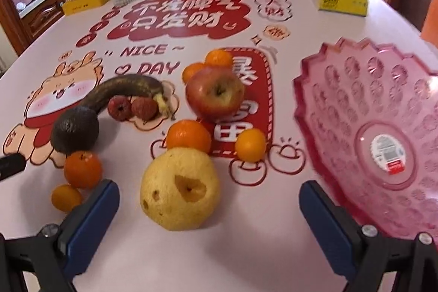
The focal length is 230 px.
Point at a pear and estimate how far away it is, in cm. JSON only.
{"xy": [180, 189], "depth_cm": 17.1}
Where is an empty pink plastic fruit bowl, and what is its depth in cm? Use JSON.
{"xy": [392, 136], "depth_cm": 22.2}
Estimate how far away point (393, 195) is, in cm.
17.1
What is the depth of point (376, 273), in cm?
4.4
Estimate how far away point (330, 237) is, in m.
0.075
